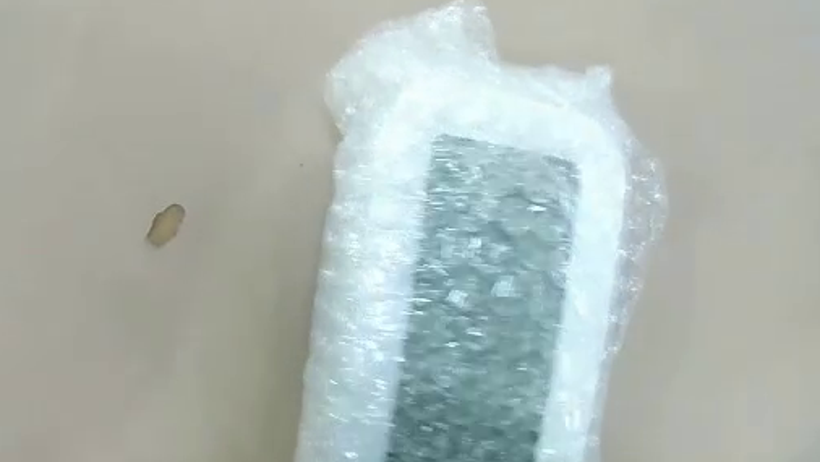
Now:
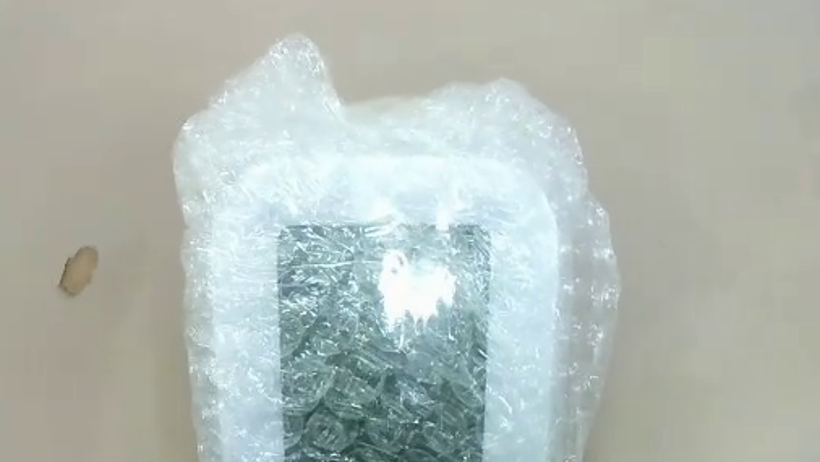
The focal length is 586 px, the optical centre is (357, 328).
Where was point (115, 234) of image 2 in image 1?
[202, 194]
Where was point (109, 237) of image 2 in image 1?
[196, 197]
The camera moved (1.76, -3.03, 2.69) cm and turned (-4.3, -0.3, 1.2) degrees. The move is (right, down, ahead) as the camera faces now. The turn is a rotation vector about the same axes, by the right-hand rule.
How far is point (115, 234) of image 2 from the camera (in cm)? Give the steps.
Same point in image 1: (202, 194)
Lens distortion: too large to triangulate
Depth by eye ≈ 15.7 cm
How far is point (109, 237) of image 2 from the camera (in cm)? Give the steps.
Same point in image 1: (196, 197)
Lens distortion: too large to triangulate
Depth by eye ≈ 15.7 cm
